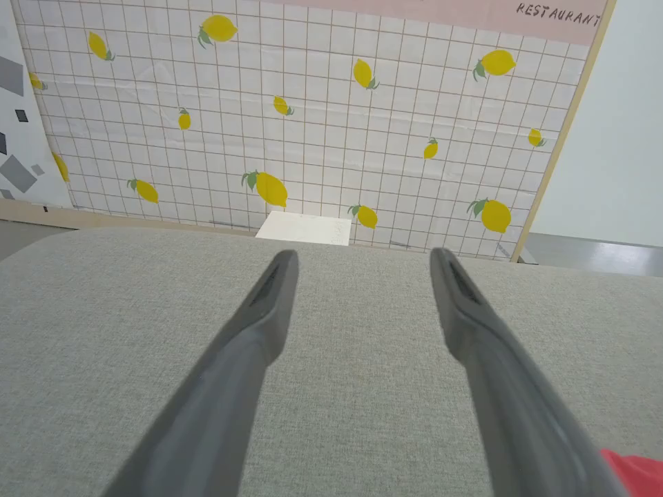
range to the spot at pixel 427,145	31.0 inches
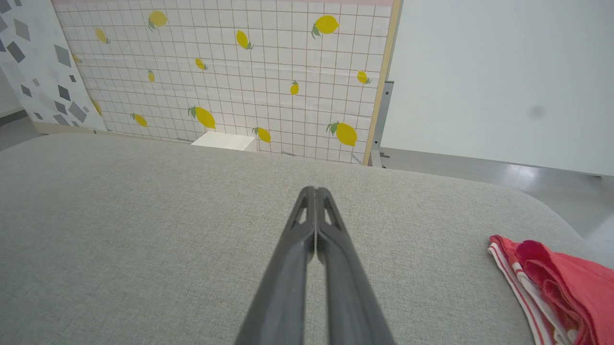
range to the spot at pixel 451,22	31.3 inches
